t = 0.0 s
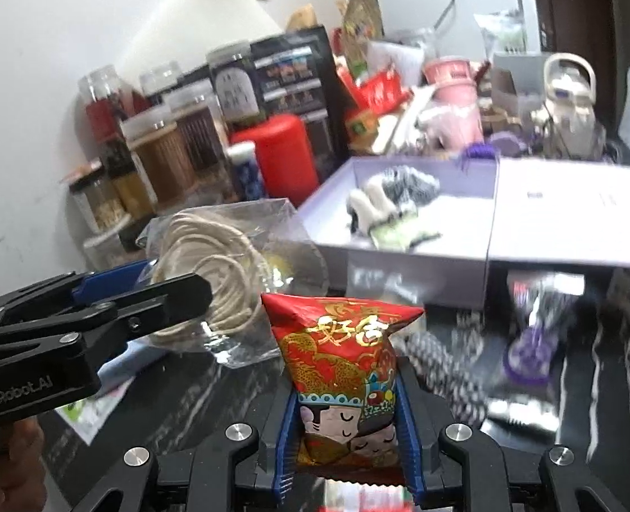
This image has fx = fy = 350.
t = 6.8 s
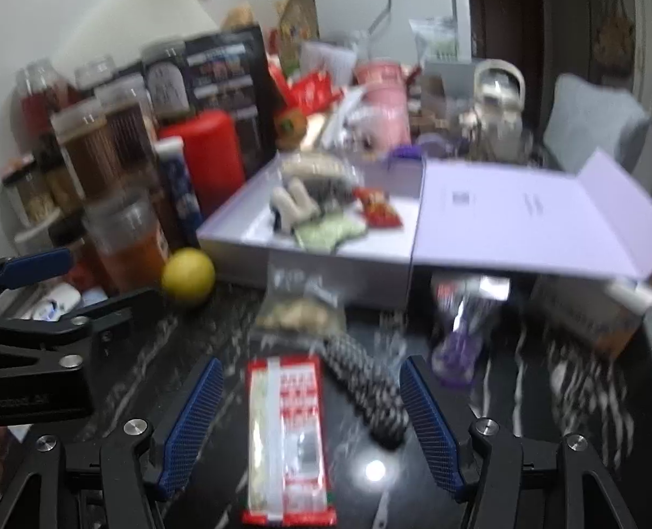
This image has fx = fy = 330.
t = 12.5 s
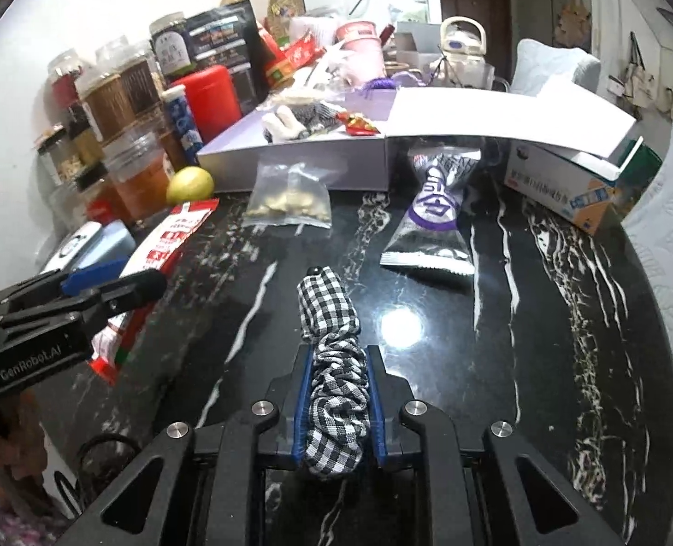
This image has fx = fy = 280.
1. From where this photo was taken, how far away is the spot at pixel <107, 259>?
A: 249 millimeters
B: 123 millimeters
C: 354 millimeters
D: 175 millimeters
A
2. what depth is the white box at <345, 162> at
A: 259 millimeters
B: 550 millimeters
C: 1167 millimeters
A
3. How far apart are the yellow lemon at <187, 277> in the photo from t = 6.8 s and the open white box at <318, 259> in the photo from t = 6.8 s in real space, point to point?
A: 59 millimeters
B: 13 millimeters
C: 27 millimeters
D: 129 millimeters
D
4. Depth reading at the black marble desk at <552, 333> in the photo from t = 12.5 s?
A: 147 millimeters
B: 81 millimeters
A
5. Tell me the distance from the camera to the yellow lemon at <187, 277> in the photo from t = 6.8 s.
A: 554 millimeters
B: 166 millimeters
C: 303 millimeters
C
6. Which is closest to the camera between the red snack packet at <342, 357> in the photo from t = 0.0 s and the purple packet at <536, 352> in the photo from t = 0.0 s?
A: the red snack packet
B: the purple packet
A
